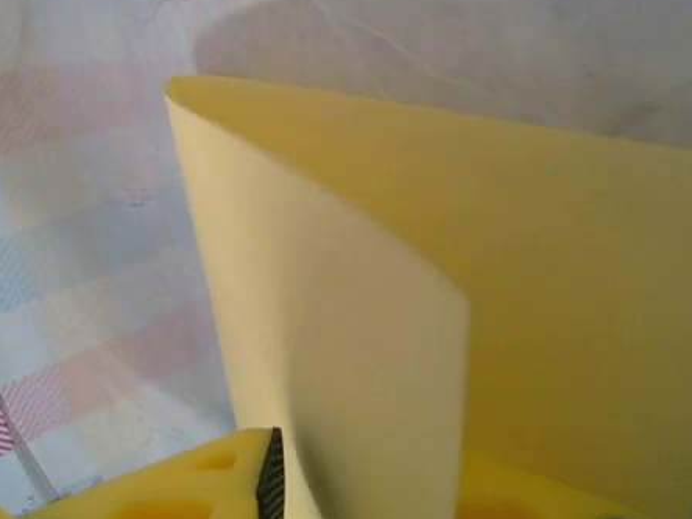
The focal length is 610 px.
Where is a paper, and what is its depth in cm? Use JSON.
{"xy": [596, 253], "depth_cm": 6.3}
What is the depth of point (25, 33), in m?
0.198
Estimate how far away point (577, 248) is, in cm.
6.4
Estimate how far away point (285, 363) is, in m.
0.093
